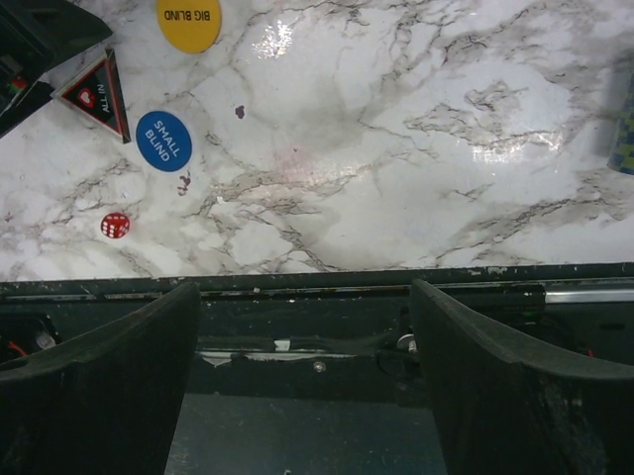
[request] So which is further, pixel (x=6, y=300) or pixel (x=529, y=116)?
[reply] pixel (x=6, y=300)
[request] Say the depth of pixel (x=489, y=311). I need it in centimeters. Roughly is fine. Spell it out.
[reply] thirty-one centimetres
[request] depth of pixel (x=349, y=449)
I need it in centimeters. Roughly is fine. Spell it out.
[reply] forty-two centimetres
[request] Measure how far pixel (x=348, y=108) and pixel (x=489, y=311) are from each other. I need it in centimeters. Roughly is fine. Spell it out.
[reply] nineteen centimetres
[request] What's the depth of pixel (x=348, y=108) in this frame (centimeters)? Roughly is fine. Spell it out.
[reply] twenty-seven centimetres
[request] Pixel (x=426, y=229) is how far from the camera (centimeters)? Roughly is fine. Spell it out.
[reply] thirty centimetres
